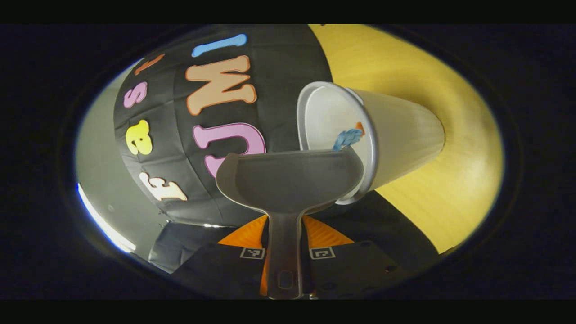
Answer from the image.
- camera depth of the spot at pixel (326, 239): 9 cm
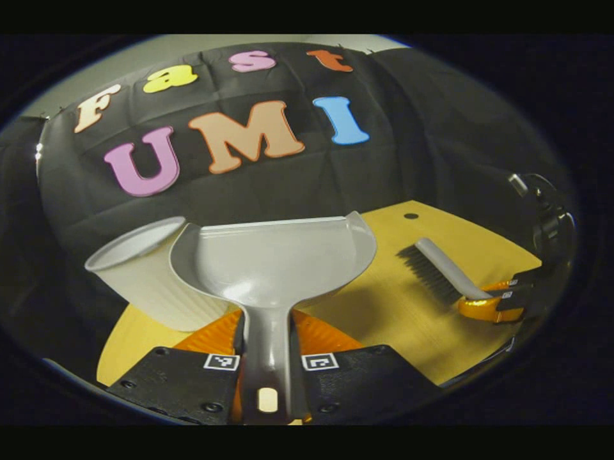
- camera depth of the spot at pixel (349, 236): 20 cm
